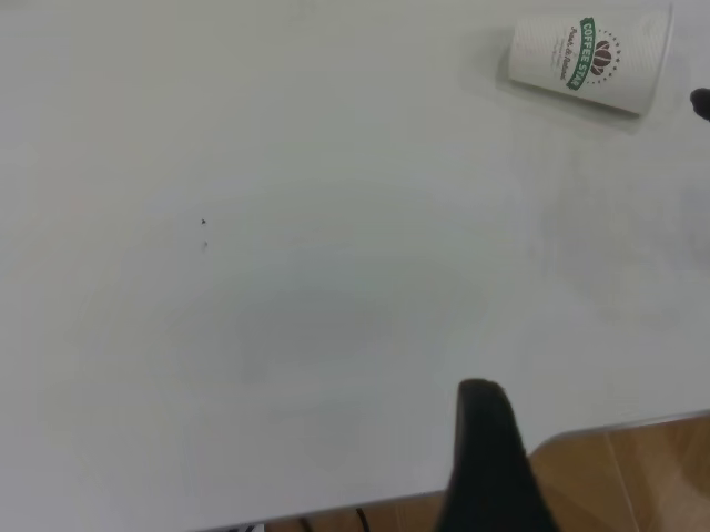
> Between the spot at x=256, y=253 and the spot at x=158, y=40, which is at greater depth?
spot at x=158, y=40
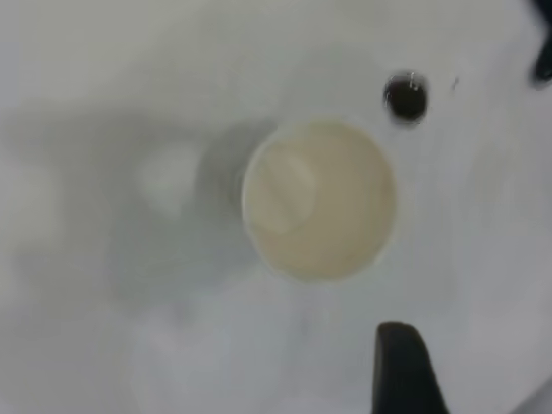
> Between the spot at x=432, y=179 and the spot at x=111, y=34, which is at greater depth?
spot at x=432, y=179
